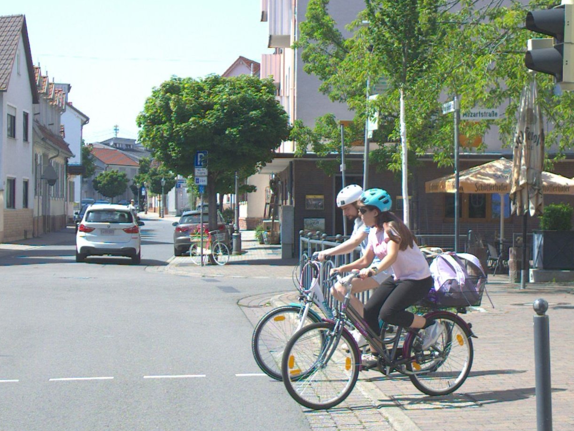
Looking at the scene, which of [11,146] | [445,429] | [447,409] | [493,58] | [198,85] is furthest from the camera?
[11,146]

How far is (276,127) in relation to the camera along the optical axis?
41.8 m

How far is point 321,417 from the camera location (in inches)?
429

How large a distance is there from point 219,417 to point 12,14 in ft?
187

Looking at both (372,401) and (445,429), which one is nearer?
(445,429)

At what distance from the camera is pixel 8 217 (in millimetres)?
60970

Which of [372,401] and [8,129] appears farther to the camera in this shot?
[8,129]

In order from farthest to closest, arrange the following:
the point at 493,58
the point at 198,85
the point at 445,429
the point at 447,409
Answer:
the point at 198,85 → the point at 493,58 → the point at 447,409 → the point at 445,429

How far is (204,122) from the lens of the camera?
137 ft

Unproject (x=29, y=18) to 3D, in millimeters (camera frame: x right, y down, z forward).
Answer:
(-10483, -7968, 65491)

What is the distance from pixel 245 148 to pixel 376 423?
109 feet

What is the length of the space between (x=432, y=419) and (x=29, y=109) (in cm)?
5568

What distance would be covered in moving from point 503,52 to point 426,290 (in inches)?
632

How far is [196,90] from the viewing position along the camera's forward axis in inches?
1693

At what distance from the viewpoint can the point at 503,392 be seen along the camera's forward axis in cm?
1180

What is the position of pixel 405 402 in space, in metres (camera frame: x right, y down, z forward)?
(0.84, 1.31, 11.47)

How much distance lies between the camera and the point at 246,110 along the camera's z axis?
138ft

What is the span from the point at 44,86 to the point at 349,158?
1228 inches

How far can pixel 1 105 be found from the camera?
203ft

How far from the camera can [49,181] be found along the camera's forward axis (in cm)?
7107

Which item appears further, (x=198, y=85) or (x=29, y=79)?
(x=29, y=79)

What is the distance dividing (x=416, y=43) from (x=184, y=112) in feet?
74.3

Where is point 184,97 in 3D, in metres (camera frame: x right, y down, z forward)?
(-2.68, -3.08, 42.40)
